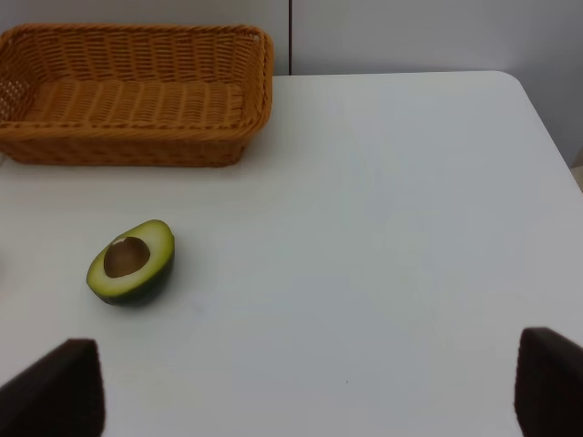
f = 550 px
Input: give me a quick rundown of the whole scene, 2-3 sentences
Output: A white tabletop holds a halved avocado on the left side, with a brown woven basket behind it at the top left. The basket looks empty and the right side of the table is clear. Two dark gripper tips show at the lower left and right corners.
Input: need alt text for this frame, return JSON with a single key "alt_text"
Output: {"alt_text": "Halved avocado on a white table near a brown woven basket, with dark gripper tips at the lower corners"}
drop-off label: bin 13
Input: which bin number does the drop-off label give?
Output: bin 13
Input: As seen in the photo, which lies farther from the camera: the avocado near (131, 261) or the spot at (31, 106)?
Output: spot at (31, 106)
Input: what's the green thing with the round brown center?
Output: It's half an avocado with the pit showing.
